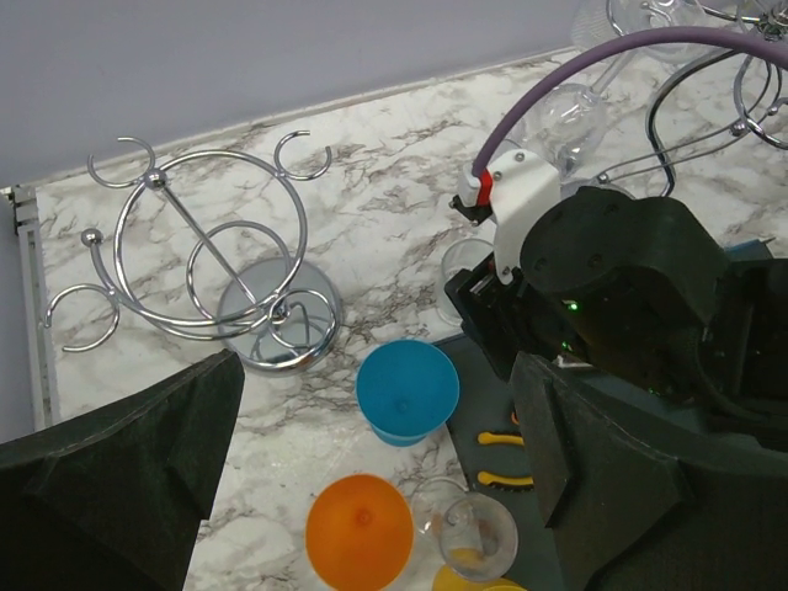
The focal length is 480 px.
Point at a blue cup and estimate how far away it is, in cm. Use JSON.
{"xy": [406, 381], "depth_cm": 44.7}
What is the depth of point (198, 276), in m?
0.600
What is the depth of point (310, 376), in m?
0.563
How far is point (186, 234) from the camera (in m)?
0.618
